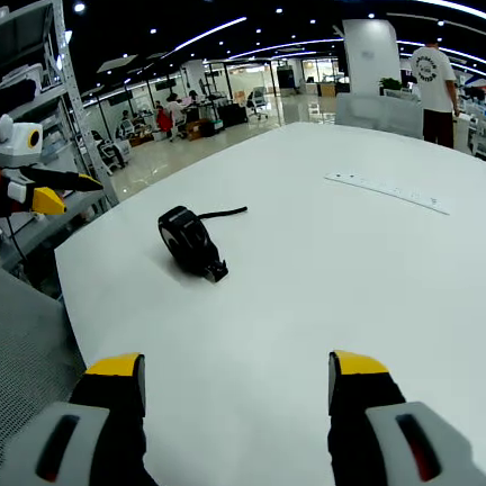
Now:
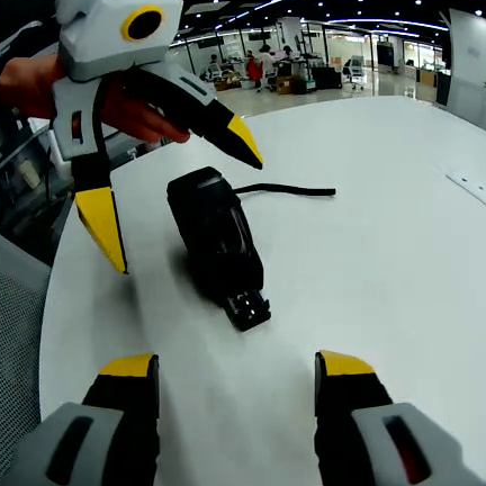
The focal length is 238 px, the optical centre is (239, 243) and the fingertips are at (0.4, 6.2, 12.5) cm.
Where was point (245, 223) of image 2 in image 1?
[204, 227]
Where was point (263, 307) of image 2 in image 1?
[223, 267]
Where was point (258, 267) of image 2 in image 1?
[216, 251]
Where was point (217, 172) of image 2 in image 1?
[184, 207]
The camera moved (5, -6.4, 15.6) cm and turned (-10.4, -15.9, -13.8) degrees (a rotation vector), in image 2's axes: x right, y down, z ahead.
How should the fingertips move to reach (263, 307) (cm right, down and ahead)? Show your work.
Same point in image 1: (223, 267)
Lens distortion: small
With the camera's turn undone = (223, 267) rotated by (10.4, 15.9, 13.8) degrees = (289, 227)
Shift in y = 227 - 307 = -80 px
Pixels from centre = 227 - 243 = -16 px
Depth = (focal length * move down - pixels from centre * move ahead) / shift = (238 * (-6.4) - (-16) * 15.6) / (-80) = (-1523.2 - (-249.6)) / (-80) = -1273.6 / (-80) = 15.9 cm
Right of the camera ≈ 1.7 cm
Down from the camera ≈ 4.4 cm
From the fingertips = (right, down, depth) - fingertips = (1.7, 4.4, 15.9) - (0.4, 6.2, 12.5) = (1.3, -1.8, 3.4) cm
Would the fingertips close on that exact spot? no
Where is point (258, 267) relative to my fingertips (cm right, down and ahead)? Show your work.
Same point in image 1: (216, 251)
Lens distortion: small
With the camera's turn undone = (216, 251) rotated by (10.4, 15.9, 13.8) degrees = (286, 210)
Shift in y = 210 - 267 = -57 px
Pixels from centre = 210 - 243 = -33 px
Depth = (focal length * move down - pixels from centre * move ahead) / shift = (238 * (-6.4) - (-33) * 15.6) / (-57) = (-1523.2 - (-514.8)) / (-57) = -1008.4 / (-57) = 17.7 cm
Right of the camera = (x - centre x) * depth / focal length = (258 - 239) * 17.7 / 238 = 1.4 cm
Down from the camera = (y - centre y) * depth / focal length = (267 - 243) * 17.7 / 238 = 1.8 cm
From the fingertips = (right, down, depth) - fingertips = (1.4, 1.8, 17.7) - (0.4, 6.2, 12.5) = (1.0, -4.4, 5.2) cm
Would the fingertips close on that exact spot? no
